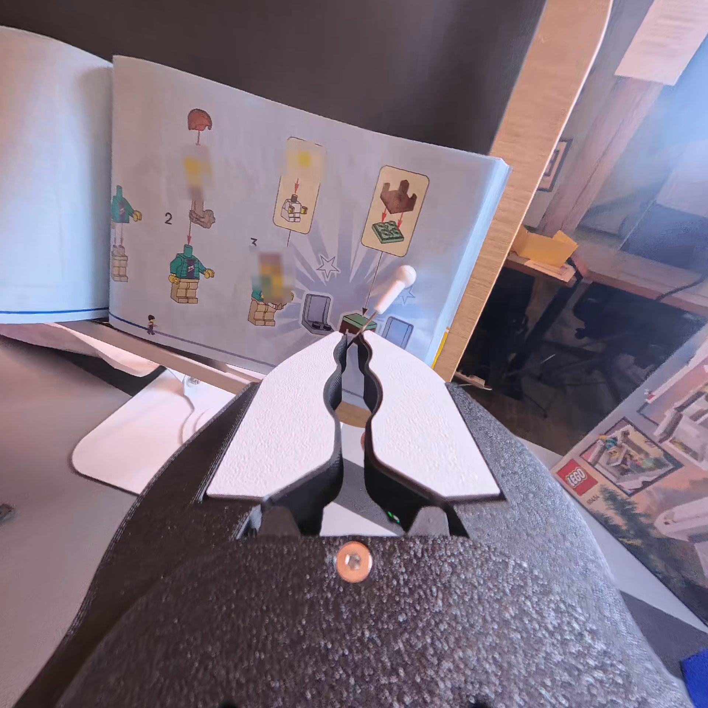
Which has the larger distance to the camera, point x=515, y=395 or the toy box near x=632, y=460?
Of point x=515, y=395 and the toy box near x=632, y=460, the one farther from the camera is point x=515, y=395.
How far away does the open instruction booklet near x=268, y=214 sit from the point where this was shot, in cm? No need to be exact.
Looking through the camera, the open instruction booklet near x=268, y=214 is about 14 cm away.
Work out how far the toy box near x=632, y=460 is from the white cap near x=400, y=281. In cm, please. No need to be exact.
From the toy box near x=632, y=460 to the white cap near x=400, y=281 it is 32 cm.
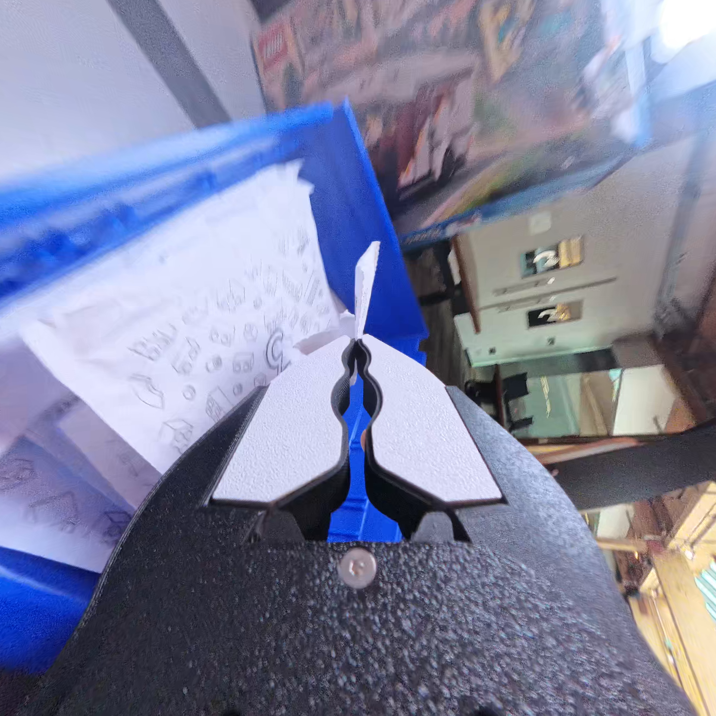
Which has the larger distance to the camera, the white printed paper bag near x=174, y=329 or the blue bin near x=348, y=194?
Of the white printed paper bag near x=174, y=329 and the blue bin near x=348, y=194, the one farther from the camera is the blue bin.
How far away does point x=509, y=62 sit from the point where this was shot, in cm? No need to be exact.
Looking through the camera, point x=509, y=62 is about 21 cm away.
Work out how far the white printed paper bag near x=174, y=329 is from the blue bin near x=348, y=194. In cm, please. No need to be exact.
From the white printed paper bag near x=174, y=329 to the blue bin near x=348, y=194 it is 19 cm.
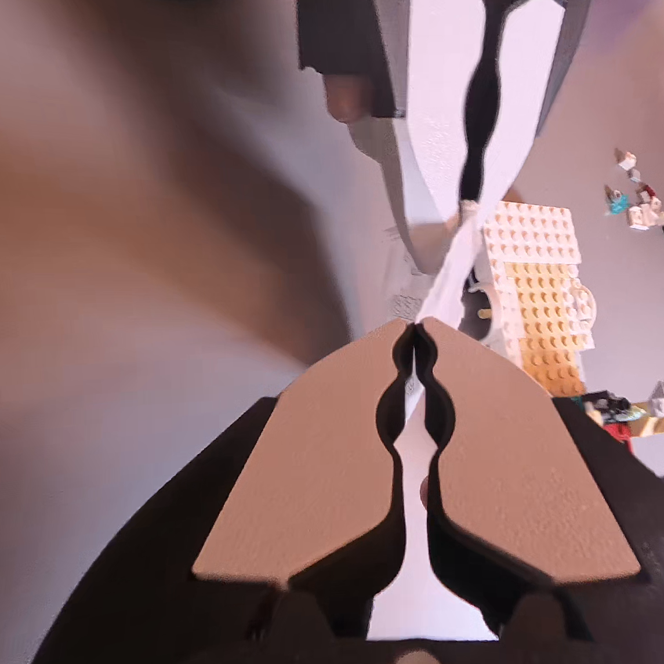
Which has the larger distance to the camera, point x=97, y=290 or point x=585, y=282?
Of point x=97, y=290 and point x=585, y=282, the one farther from the camera is point x=585, y=282.
How far away does point x=130, y=389 sit from the point where this was shot, in cm? No need to be exact.
Looking through the camera, point x=130, y=389 is about 18 cm away.
Work out how far point x=166, y=121 is from point x=585, y=282. In cm, please. No need to be exact.
From point x=166, y=121 to point x=585, y=282 it is 24 cm.
